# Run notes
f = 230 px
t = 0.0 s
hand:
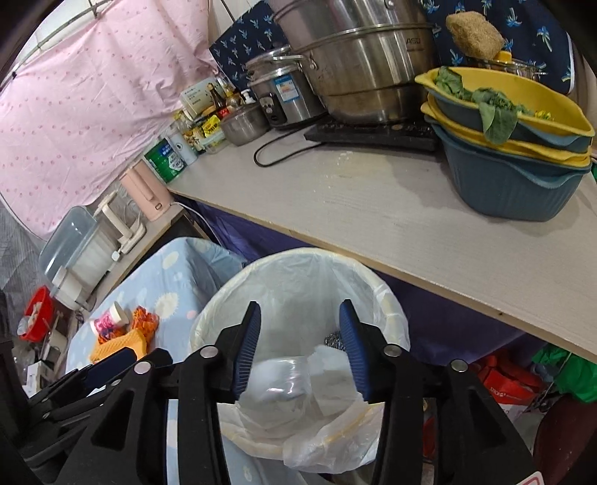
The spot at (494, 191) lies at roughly 0.17 m from the camera.
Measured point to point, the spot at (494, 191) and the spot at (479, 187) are 0.02 m apart.
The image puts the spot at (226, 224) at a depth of 0.88 m.
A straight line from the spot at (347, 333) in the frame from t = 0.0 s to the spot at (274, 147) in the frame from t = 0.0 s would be 0.57 m long.
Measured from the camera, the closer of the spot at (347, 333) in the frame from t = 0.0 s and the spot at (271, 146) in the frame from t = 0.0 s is the spot at (347, 333) in the frame from t = 0.0 s.
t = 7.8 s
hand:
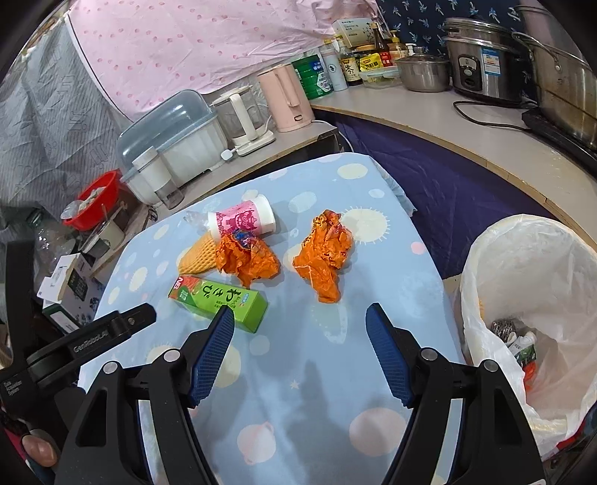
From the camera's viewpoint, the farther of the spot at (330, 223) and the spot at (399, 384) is the spot at (330, 223).
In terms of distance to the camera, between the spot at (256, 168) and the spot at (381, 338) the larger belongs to the spot at (256, 168).
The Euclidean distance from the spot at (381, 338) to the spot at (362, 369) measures 0.11 m.
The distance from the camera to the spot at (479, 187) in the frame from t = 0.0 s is 0.18 m.
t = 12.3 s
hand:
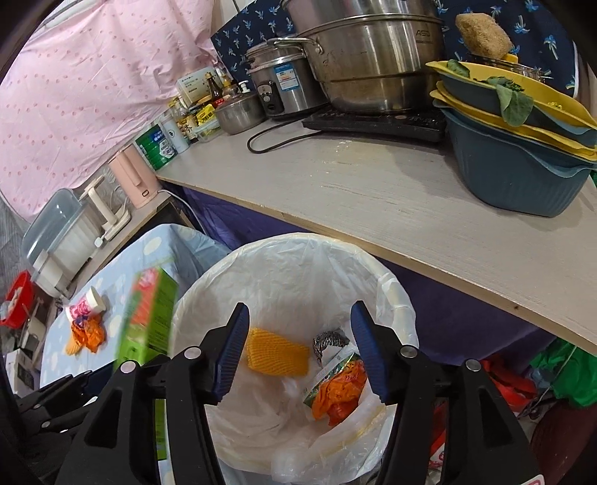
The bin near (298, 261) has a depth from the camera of 0.29 m.
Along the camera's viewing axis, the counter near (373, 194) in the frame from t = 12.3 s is 0.26 m out.
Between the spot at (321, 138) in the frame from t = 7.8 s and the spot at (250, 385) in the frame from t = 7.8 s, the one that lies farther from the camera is the spot at (321, 138) in the frame from t = 7.8 s.
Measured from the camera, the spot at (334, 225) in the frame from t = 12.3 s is 0.24 m away.
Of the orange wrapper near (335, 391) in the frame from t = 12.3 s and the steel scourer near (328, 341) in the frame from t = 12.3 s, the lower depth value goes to the orange wrapper.
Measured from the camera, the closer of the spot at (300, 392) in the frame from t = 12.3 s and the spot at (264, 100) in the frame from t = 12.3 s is the spot at (300, 392) in the frame from t = 12.3 s.
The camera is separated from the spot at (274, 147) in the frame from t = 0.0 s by 0.57 m.
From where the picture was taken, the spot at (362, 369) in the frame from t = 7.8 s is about 0.18 m away.
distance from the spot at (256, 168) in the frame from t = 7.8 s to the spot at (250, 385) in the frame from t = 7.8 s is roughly 0.57 m
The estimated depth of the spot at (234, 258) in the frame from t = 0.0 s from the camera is 0.59 m.
